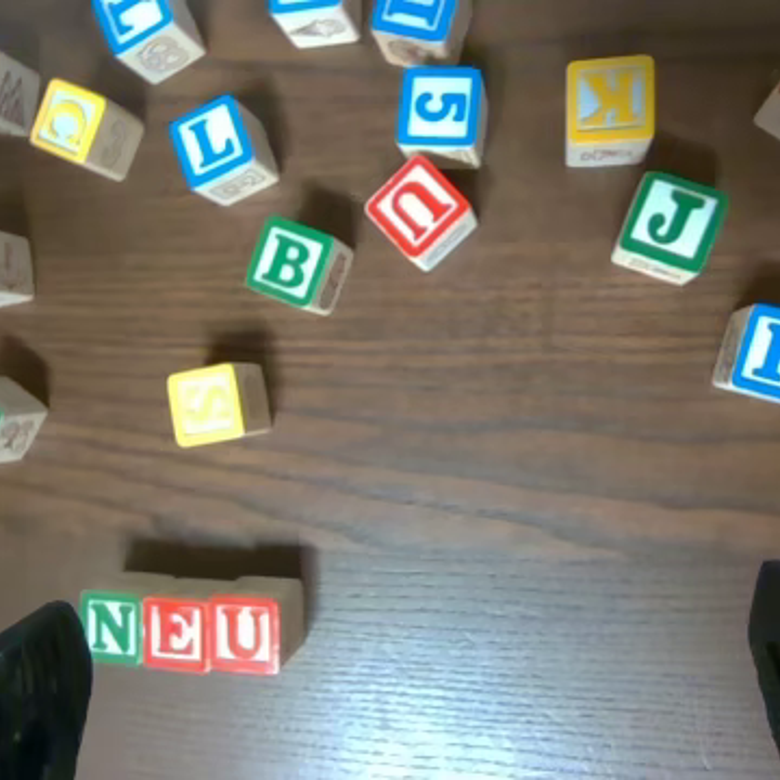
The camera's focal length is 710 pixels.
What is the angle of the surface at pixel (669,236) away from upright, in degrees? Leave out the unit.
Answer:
89
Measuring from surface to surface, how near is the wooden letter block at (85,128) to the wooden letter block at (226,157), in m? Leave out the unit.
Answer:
0.030
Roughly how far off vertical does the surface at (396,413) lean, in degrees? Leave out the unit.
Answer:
90
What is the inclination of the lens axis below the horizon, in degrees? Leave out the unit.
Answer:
77
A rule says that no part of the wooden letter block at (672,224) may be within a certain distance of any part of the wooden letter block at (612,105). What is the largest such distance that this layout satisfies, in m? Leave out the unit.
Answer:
0.009
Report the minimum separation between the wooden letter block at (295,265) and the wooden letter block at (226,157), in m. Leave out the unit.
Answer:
0.023
